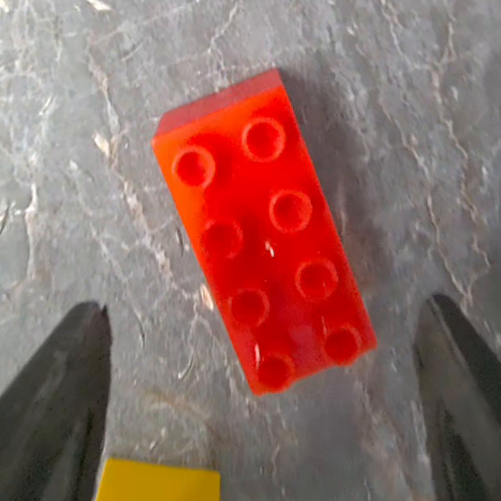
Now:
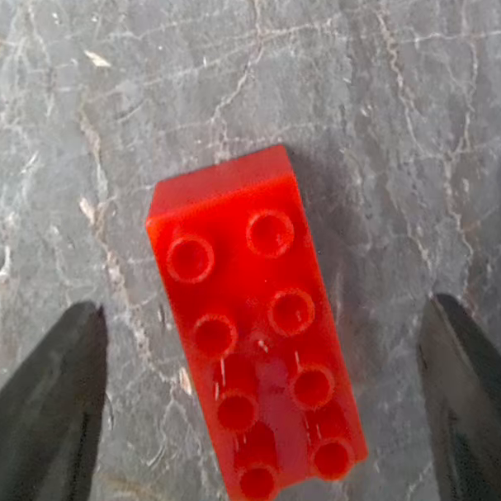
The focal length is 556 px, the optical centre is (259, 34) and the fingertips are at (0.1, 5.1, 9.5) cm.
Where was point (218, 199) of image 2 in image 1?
[216, 115]
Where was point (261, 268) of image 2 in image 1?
[259, 172]
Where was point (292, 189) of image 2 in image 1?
[285, 103]
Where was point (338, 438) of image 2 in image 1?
[346, 326]
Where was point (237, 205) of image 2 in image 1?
[233, 117]
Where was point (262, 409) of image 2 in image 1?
[273, 304]
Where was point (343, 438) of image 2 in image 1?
[351, 326]
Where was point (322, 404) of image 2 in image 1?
[327, 295]
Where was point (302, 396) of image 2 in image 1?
[308, 289]
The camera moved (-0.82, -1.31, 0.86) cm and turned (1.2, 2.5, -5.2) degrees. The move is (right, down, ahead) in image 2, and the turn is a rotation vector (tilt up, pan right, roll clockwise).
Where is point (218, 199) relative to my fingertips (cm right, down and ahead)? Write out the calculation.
Match in image 1: (216, 115)
Lens distortion: small
Corrected for the turn = (216, 115) rotated by (-1.2, -2.5, 5.2) degrees = (184, 122)
Shift in y = 122 - 199 = -77 px
Pixels from centre = 122 - 34 = 88 px
Depth = (focal length * move down - pixels from centre * move ahead) / shift = (556 * (-1.31) - 88 * 0.86) / (-77) = (-728.36 - 75.68) / (-77) = -804.04 / (-77) = 10.4 cm
Right of the camera ~ -0.8 cm
Down from the camera ~ 2.9 cm
From the fingertips = (right, down, depth) - fingertips = (-0.8, 2.9, 10.4) - (0.1, 5.1, 9.5) = (-0.9, -2.2, 0.9) cm
Would closing now pinch that exact spot? no
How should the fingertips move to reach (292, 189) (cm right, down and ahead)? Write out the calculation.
Match in image 1: (285, 103)
Lens distortion: small
Corrected for the turn = (285, 103) rotated by (-1.2, -2.5, 5.2) degrees = (254, 116)
Shift in y = 116 - 189 = -73 px
Pixels from centre = 116 - 34 = 82 px
Depth = (focal length * move down - pixels from centre * move ahead) / shift = (556 * (-1.31) - 82 * 0.86) / (-73) = (-728.36 - 70.52) / (-73) = -798.88 / (-73) = 10.9 cm
Right of the camera ~ 0.6 cm
Down from the camera ~ 2.8 cm
From the fingertips = (right, down, depth) - fingertips = (0.6, 2.8, 10.9) - (0.1, 5.1, 9.5) = (0.5, -2.3, 1.4) cm
Would closing now pinch that exact spot? no
